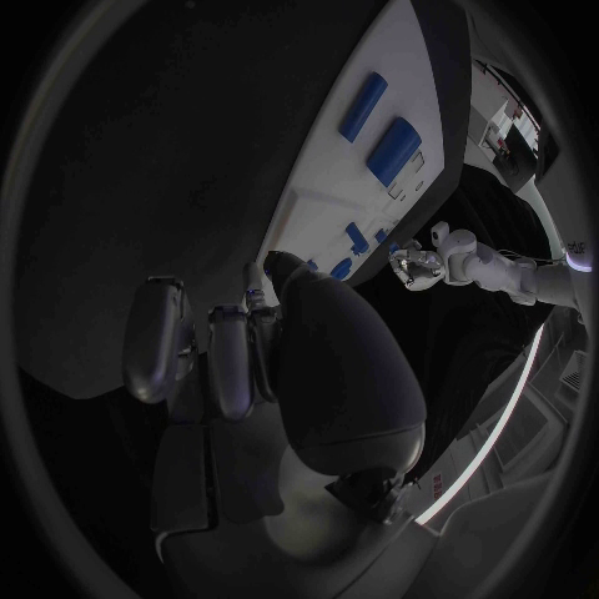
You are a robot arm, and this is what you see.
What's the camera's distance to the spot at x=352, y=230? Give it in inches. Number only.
8.4
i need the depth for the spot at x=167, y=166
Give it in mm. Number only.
66
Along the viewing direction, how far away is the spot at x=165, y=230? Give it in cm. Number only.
9.2
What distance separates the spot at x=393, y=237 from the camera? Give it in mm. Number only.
454
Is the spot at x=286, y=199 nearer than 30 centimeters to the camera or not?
yes
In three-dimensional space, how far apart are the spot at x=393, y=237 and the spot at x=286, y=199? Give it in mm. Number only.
454
